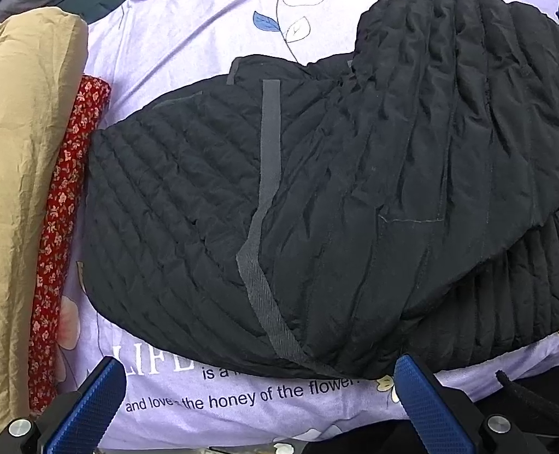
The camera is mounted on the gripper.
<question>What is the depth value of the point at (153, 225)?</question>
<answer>25 cm.</answer>
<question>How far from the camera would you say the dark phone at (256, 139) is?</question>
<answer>I can't answer that: there isn't a dark phone in the photo.</answer>
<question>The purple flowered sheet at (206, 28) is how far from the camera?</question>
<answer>40 cm.</answer>
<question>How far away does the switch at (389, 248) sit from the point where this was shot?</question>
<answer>I don't see any switch in this image.</answer>
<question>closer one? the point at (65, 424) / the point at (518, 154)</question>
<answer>The point at (65, 424).</answer>
